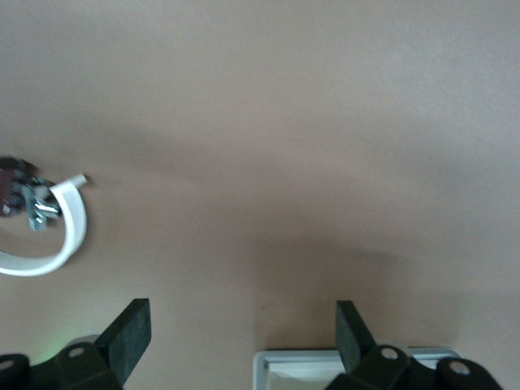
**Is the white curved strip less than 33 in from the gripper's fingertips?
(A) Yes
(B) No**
(A) Yes

